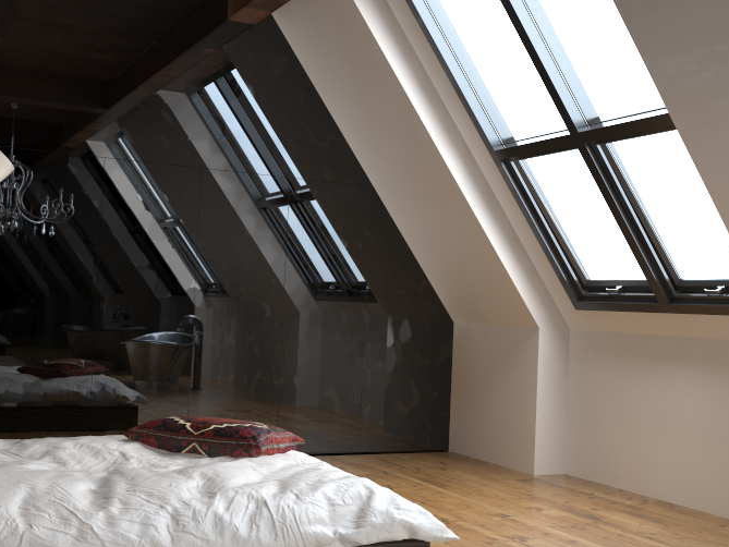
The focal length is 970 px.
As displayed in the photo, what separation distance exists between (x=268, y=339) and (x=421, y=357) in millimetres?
1267

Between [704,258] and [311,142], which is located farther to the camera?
[311,142]

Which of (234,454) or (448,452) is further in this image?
(448,452)

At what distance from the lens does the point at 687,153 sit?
4982mm

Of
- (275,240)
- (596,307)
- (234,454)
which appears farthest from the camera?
(275,240)

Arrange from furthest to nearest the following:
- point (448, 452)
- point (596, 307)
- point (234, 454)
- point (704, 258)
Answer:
point (448, 452) → point (596, 307) → point (704, 258) → point (234, 454)

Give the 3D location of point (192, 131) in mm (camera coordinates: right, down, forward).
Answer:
(-1189, -982, 6656)

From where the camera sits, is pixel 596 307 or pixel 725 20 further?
pixel 596 307

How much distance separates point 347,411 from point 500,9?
3.18 metres

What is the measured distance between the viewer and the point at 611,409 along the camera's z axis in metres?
6.32

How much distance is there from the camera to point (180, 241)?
6611mm

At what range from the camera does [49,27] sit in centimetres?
623

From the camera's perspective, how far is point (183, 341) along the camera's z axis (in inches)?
260

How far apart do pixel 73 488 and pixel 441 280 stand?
14.1ft

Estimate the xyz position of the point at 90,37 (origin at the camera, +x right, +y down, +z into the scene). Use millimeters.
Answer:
(-1805, -1557, 6353)

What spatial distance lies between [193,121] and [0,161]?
162 inches

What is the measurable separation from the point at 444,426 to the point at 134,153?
314 centimetres

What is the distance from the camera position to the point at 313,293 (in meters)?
7.05

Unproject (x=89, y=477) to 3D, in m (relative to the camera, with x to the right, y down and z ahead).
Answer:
(-1.07, 0.79, 3.76)

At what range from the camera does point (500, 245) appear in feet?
21.3

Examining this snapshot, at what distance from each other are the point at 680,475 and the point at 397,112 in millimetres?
2880

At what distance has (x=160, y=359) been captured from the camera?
21.5 ft

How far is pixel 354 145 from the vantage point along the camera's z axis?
7136 mm
